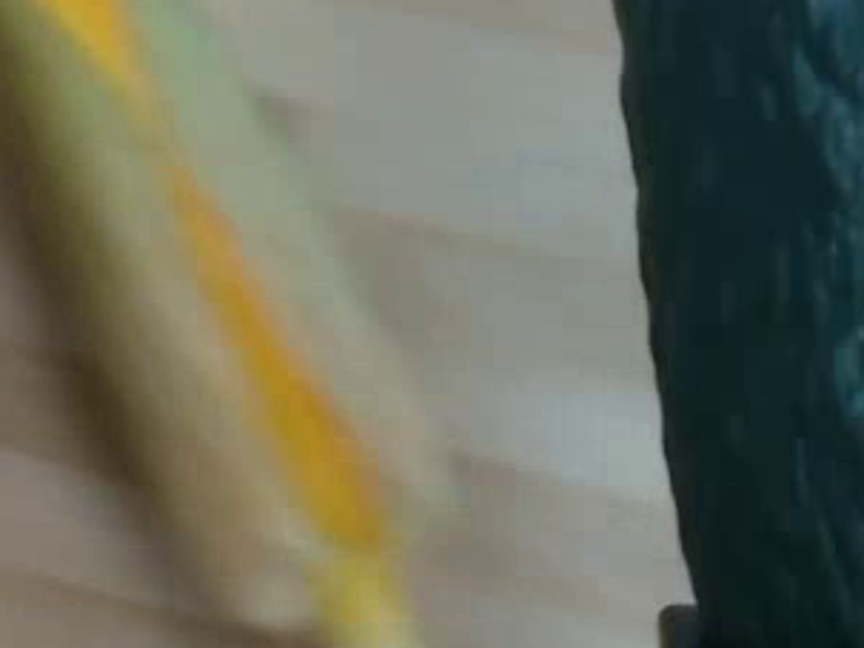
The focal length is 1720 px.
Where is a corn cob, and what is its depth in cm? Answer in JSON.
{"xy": [280, 429], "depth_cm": 31.9}
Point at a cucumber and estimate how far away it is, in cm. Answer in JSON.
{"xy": [794, 95], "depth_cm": 14.3}
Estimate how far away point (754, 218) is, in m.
0.144
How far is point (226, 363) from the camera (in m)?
0.321
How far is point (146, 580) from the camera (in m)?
0.363
